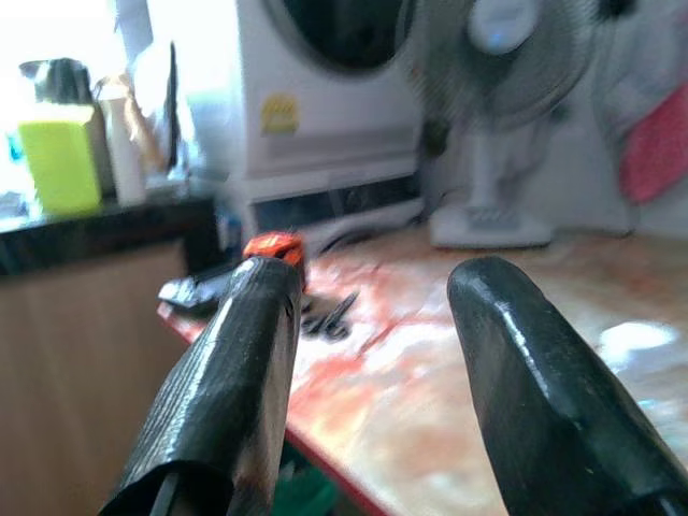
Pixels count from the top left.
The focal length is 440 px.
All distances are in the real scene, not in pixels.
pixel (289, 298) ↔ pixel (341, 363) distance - 41 centimetres
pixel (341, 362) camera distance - 49 centimetres
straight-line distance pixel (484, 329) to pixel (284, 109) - 96 centimetres
